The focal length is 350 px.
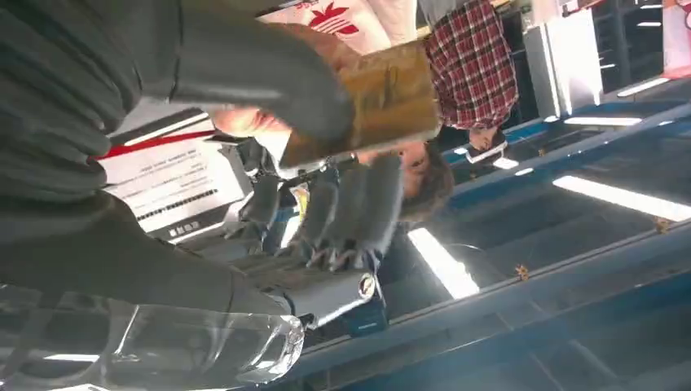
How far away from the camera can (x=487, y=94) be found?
5.808 ft

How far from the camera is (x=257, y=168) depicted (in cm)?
203.7
